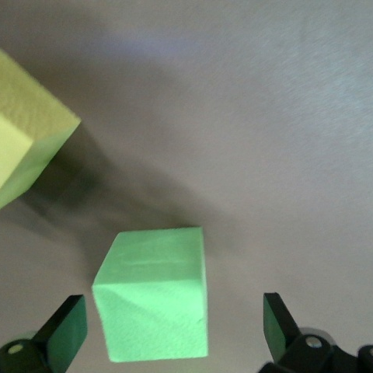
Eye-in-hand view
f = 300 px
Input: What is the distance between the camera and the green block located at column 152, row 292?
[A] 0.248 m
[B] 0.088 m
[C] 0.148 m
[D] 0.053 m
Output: C
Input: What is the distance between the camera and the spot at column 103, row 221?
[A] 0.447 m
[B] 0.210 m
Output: B
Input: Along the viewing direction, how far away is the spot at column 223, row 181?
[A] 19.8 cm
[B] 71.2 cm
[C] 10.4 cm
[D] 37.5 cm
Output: A
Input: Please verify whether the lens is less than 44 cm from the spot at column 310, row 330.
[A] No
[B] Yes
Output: B
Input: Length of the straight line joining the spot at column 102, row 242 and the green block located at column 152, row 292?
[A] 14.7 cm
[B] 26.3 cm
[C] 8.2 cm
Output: C
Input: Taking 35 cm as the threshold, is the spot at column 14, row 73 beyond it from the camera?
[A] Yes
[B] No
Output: B
